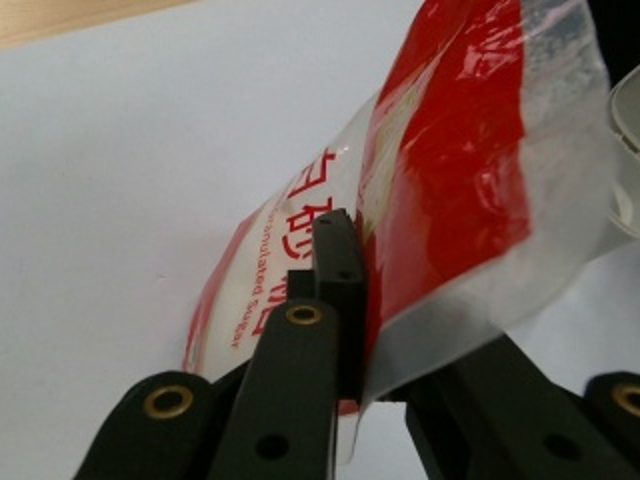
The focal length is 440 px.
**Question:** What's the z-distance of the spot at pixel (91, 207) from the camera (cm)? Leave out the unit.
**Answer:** 22.4

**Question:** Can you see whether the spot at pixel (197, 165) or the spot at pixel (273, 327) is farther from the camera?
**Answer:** spot at pixel (197, 165)

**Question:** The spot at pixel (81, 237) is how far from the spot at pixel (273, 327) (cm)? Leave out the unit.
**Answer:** 18.4

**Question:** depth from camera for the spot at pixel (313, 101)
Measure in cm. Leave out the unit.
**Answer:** 32.8

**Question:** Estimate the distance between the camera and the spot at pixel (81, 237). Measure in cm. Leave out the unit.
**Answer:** 21.6

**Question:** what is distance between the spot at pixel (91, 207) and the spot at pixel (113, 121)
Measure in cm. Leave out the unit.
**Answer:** 5.9

